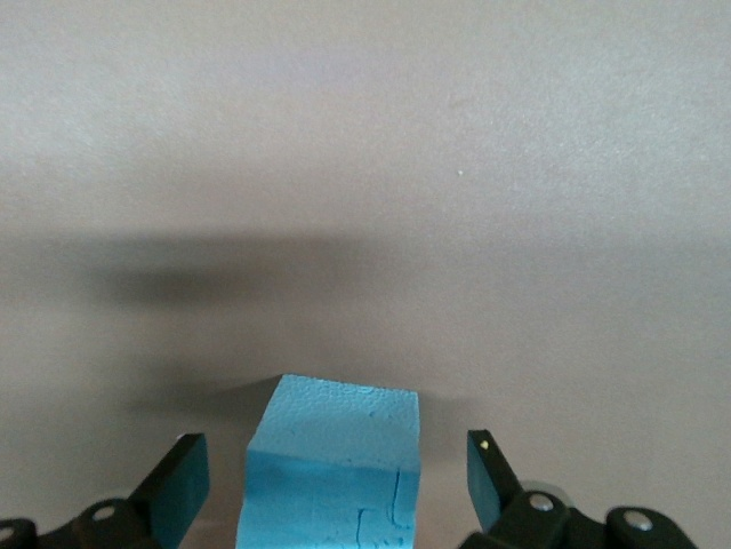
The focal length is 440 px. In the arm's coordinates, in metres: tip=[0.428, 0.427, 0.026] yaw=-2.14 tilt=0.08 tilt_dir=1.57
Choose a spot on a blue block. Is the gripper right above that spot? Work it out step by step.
Blue block: pixel (334, 466)
Where the gripper would land: (339, 437)
Offset right in the picture ~ 0.003 m
Offset up in the picture ~ 0.005 m, ignoring height (the point only appears below the landing spot because of the viewpoint)
Picture right, in the arm's axes = (cos(yaw), sin(yaw)) = (cos(-2.14), sin(-2.14)) = (-0.539, -0.842)
Picture up, in the arm's axes = (-sin(yaw), cos(yaw)) = (0.842, -0.539)
Move = offset right * picture right + offset up * picture up = 0.003 * (-0.539, -0.842) + 0.005 * (0.842, -0.539) = (0.003, -0.005) m
New position = tip + move = (0.428, 0.427) + (0.003, -0.005) = (0.431, 0.422) m
Distance to move = sqrt(0.003**2 + (-0.005)**2) = 0.006 m
Lined up (within 0.02 m)? 0.006 < 0.02, so yes
